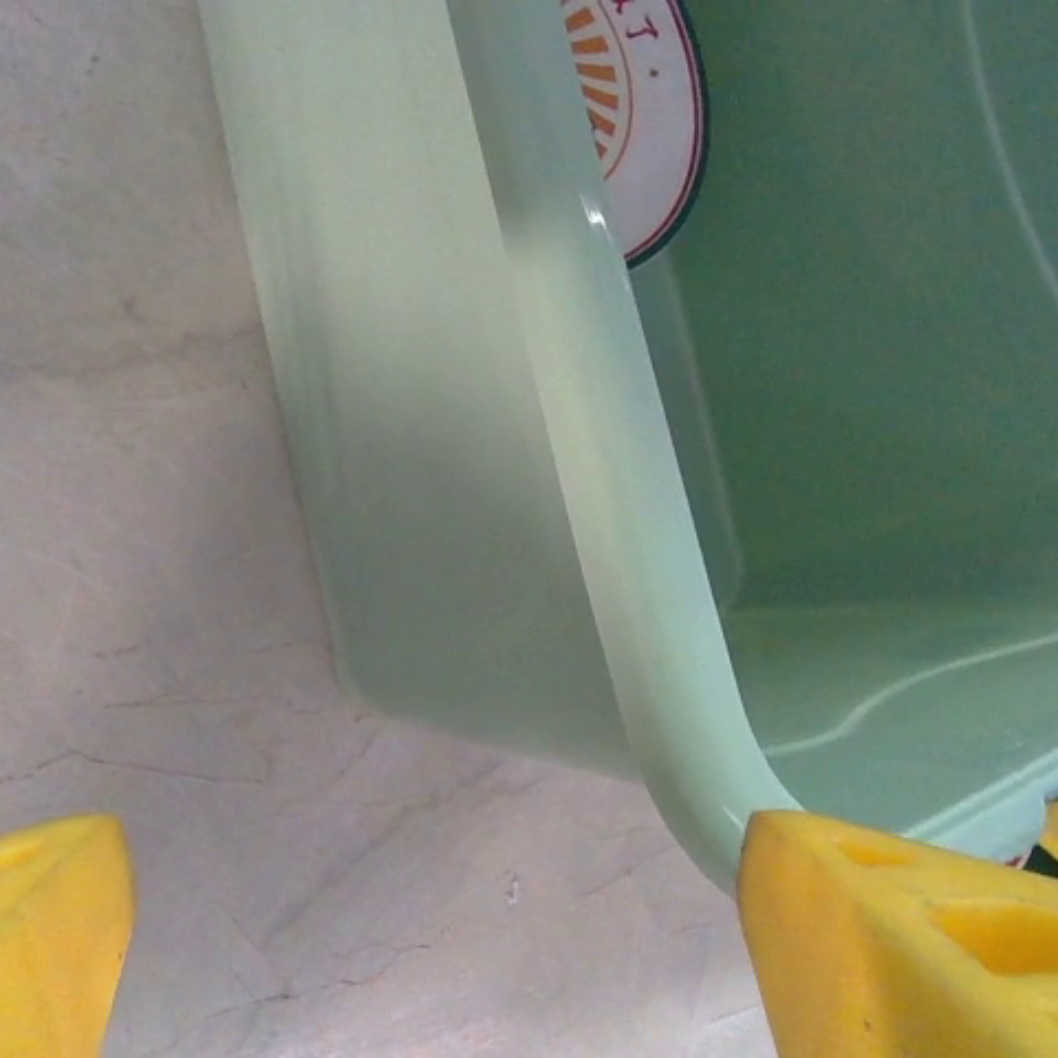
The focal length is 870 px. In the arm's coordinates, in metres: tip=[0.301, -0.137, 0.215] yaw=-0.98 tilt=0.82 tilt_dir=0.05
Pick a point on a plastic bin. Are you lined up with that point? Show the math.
Plastic bin: pixel (889, 369)
Spot straight below the gripper: (118, 777)
Offset right in the picture ≈ 0.251 m
Offset up in the picture ≈ 0.145 m
Picture right, in the arm's axes = (cos(yaw), sin(yaw)) = (cos(-0.98), sin(-0.98)) = (0.557, -0.830)
Picture up, in the arm's axes = (-sin(yaw), cos(yaw)) = (0.830, 0.557)
Move = offset right × picture right + offset up × picture up = 0.251 × (0.557, -0.830) + 0.145 × (0.830, 0.557) = (0.260, -0.128) m
Target = tip + move = (0.301, -0.137) + (0.260, -0.128) = (0.561, -0.265) m
Length of the move = √(0.260² + (-0.128)²) = 0.290 m
Lined up (within 0.02 m)? 0.290 ≥ 0.02, so no
